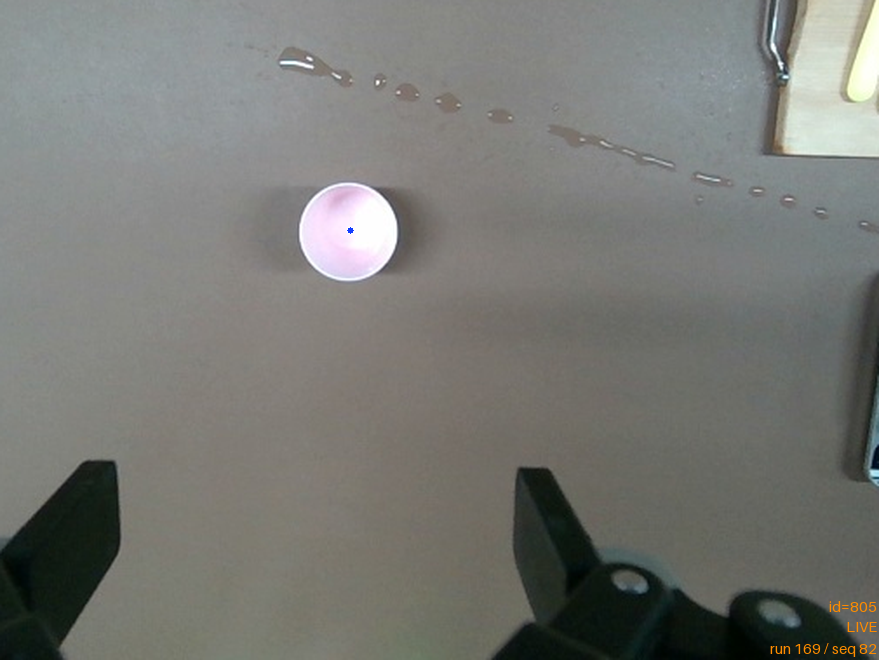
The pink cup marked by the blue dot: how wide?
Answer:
About 8.5 centimeters.
